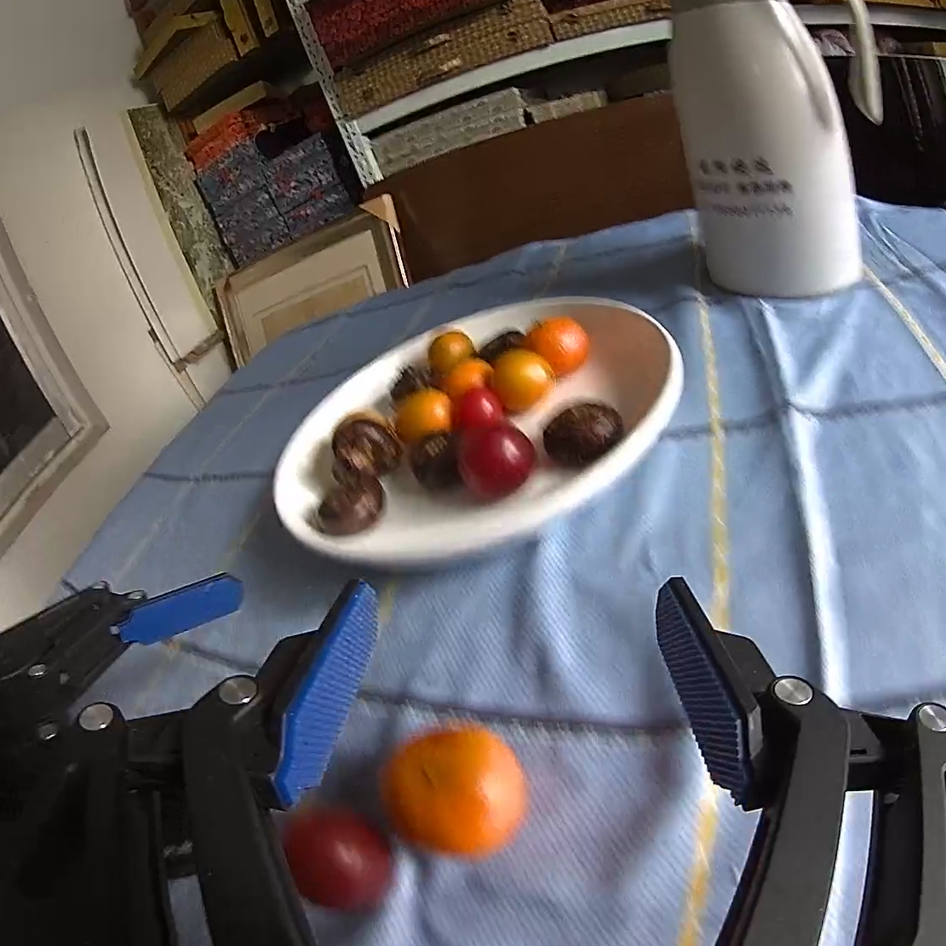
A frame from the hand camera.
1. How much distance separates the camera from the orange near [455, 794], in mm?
About 128mm.
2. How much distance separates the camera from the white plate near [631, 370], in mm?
About 314mm.
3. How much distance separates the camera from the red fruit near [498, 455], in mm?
About 250mm.
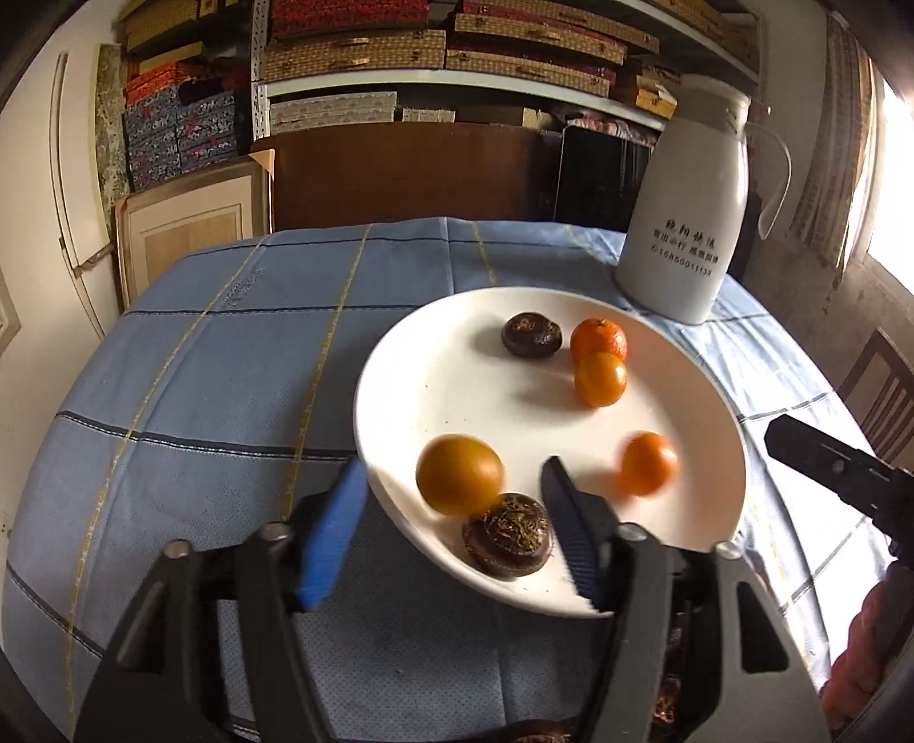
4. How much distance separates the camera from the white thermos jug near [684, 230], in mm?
About 291mm.
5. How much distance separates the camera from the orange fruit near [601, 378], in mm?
About 214mm.
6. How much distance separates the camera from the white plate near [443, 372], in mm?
About 244mm.
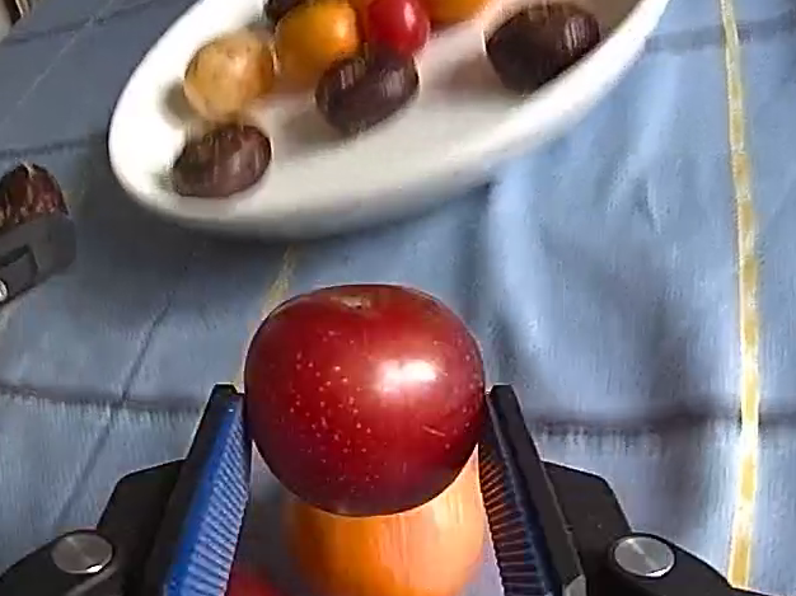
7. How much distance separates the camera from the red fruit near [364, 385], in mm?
About 112mm.
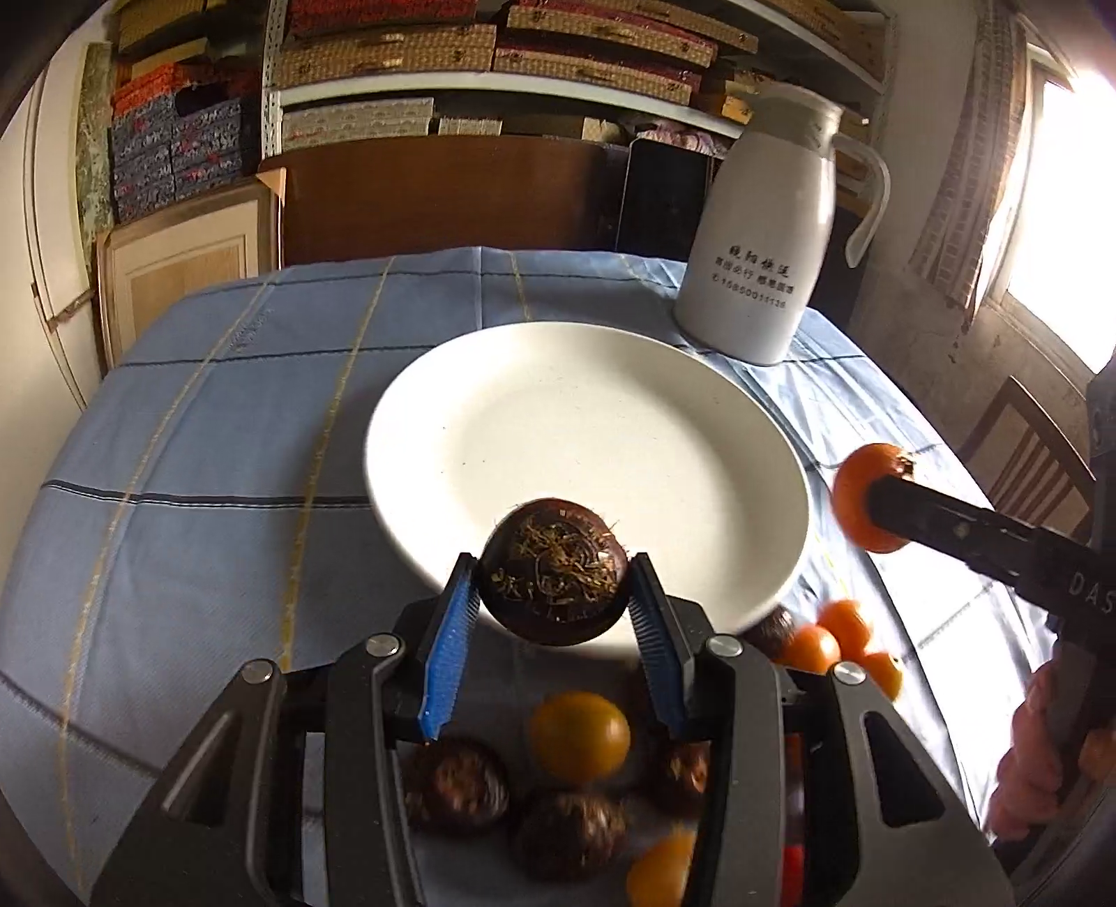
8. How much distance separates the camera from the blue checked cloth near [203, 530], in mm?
About 185mm.
